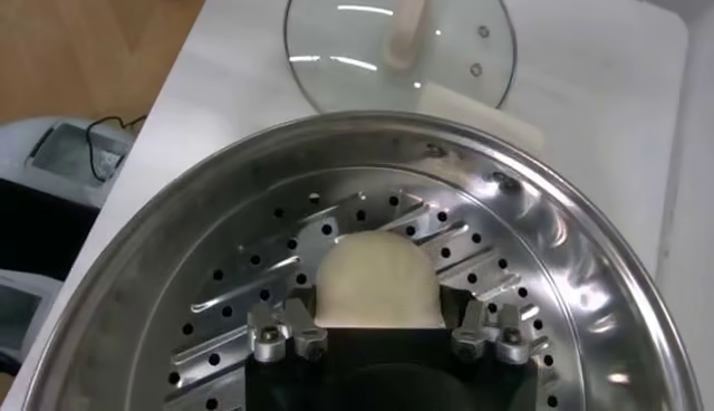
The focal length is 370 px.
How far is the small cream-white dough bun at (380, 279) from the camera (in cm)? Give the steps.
Real size ≈ 7.6 cm
Opposite edges: (316, 279), (436, 279)
Size in pixels = 436 − 316 = 120 px
Distance = focal length × real size / size in pixels = 370 × 7.6 / 120 = 23.4 cm
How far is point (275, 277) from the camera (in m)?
0.241
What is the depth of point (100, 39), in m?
1.213
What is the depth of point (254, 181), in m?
0.220
